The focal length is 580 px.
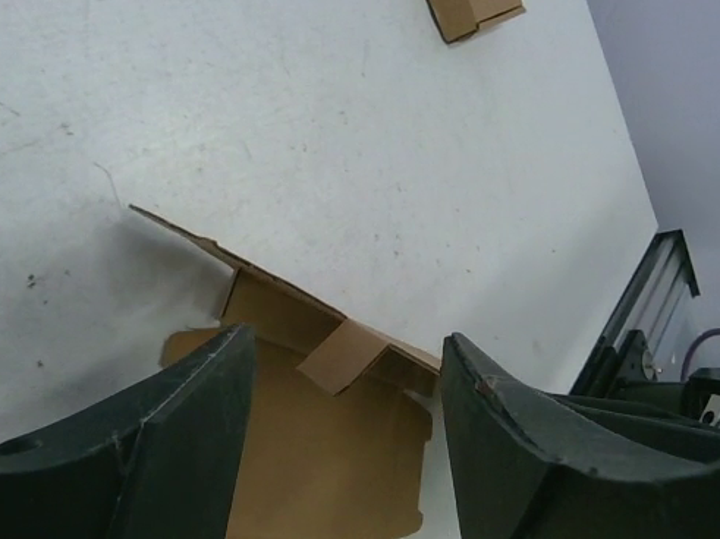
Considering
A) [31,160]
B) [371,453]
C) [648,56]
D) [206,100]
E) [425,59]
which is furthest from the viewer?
[648,56]

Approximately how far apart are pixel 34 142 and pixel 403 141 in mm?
207

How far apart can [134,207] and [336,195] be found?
0.366ft

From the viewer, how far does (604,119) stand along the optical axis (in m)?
0.593

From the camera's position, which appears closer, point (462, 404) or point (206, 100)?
point (462, 404)

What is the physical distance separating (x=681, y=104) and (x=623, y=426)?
0.578 meters

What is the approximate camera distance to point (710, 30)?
1.941 feet

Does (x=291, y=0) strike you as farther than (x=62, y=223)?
Yes

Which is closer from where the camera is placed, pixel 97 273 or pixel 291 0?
pixel 97 273

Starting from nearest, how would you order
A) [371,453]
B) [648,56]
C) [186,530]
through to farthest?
[186,530]
[371,453]
[648,56]

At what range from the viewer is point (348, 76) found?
1.064ft

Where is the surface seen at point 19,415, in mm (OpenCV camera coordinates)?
(-113, 48, 190)

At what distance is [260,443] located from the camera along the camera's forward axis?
253 millimetres

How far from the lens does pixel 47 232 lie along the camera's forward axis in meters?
0.203

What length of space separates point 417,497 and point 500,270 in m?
0.171

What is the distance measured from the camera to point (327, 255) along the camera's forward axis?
11.66 inches

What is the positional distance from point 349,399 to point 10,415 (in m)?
0.153

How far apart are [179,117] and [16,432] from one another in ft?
0.448

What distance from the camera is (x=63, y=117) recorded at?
0.696ft

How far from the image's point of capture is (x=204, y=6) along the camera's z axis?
262mm

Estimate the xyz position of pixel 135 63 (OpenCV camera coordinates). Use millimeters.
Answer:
(-91, -84, 235)

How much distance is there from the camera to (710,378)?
1.403 feet

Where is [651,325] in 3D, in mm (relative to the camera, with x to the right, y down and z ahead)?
(313, 61, 612)
